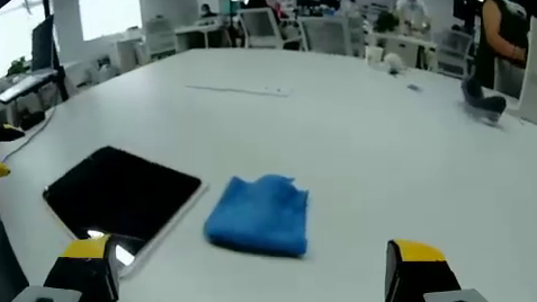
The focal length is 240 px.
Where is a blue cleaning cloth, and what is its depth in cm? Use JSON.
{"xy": [258, 215], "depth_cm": 21.8}
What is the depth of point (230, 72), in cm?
76.8
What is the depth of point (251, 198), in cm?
24.2
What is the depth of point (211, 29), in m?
3.688
